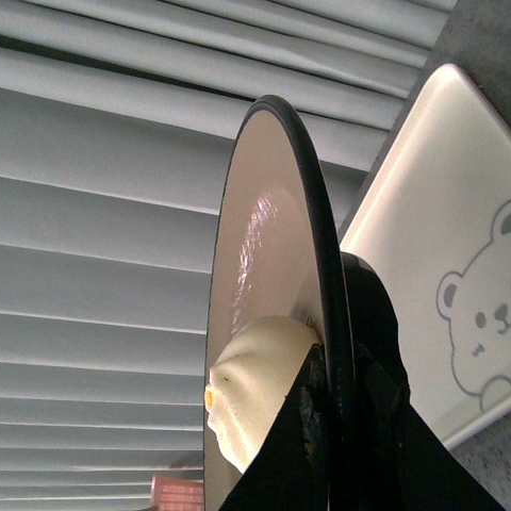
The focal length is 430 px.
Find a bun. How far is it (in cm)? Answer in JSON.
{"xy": [259, 390], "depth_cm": 13.3}
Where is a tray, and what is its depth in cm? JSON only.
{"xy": [483, 276], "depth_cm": 26.2}
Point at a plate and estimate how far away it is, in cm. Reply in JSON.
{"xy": [270, 234], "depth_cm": 20.3}
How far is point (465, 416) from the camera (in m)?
0.254
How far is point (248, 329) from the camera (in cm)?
15.4
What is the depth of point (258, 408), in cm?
13.2
